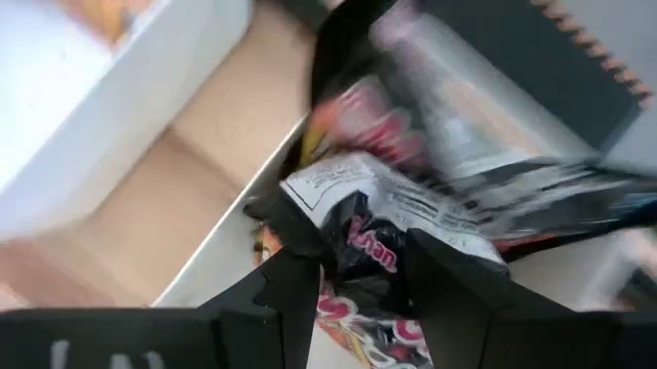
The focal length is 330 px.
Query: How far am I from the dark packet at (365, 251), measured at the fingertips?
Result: The dark packet at (365, 251) is 21mm away.
